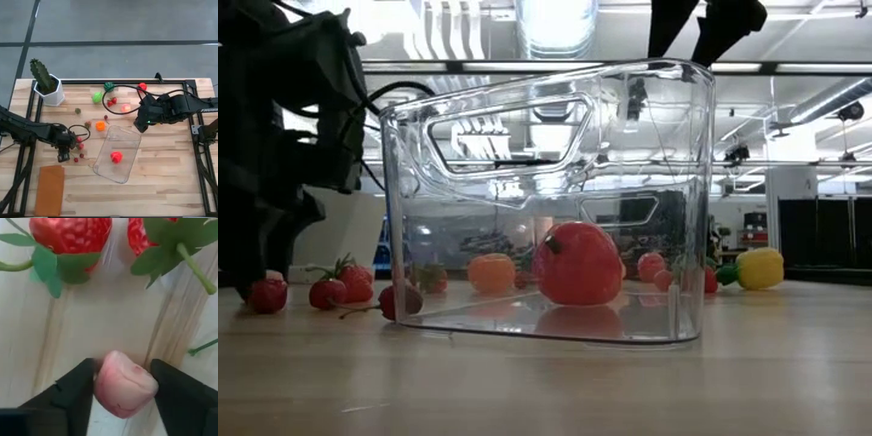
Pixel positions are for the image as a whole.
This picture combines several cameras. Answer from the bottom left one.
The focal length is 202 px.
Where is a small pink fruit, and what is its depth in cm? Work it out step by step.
Pixel: (124, 385)
Edge pixels: (98, 368), (145, 404)
Span in the image = sqrt((145 - 98)^2 + (404 - 368)^2) = 59 px
Physical span ≈ 2.6 cm
Depth = focal length * physical span / span in the image = 202 * 2.6 / 59 = 8.9 cm
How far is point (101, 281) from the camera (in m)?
0.101
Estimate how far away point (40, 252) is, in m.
0.076
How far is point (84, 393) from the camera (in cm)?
7.8
